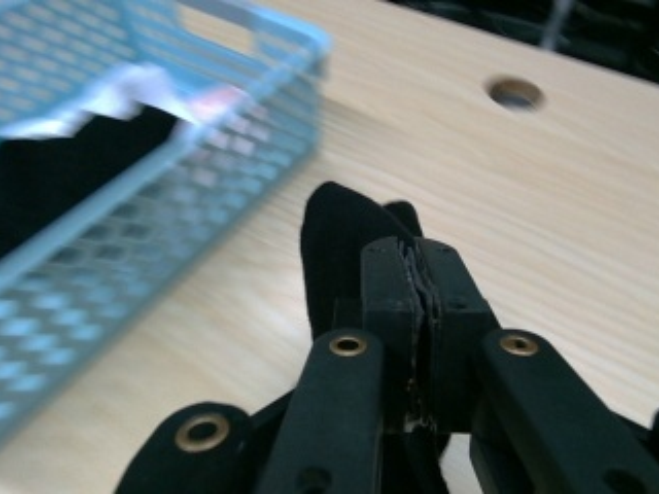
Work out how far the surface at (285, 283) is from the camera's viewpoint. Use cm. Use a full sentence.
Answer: The distance from the camera to the surface at (285, 283) is 26.3cm.
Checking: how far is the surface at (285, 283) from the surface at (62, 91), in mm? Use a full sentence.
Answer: The 3D distance between the surface at (285, 283) and the surface at (62, 91) comes to 246mm.
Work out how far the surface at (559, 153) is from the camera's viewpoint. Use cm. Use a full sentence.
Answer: The camera sees the surface at (559, 153) at a depth of 32.3cm.
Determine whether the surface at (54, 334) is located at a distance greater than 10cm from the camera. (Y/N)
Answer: Y
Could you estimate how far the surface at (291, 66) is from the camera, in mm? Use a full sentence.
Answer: Measured from the camera, the surface at (291, 66) is 249mm away.
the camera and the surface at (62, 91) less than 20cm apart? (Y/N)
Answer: N
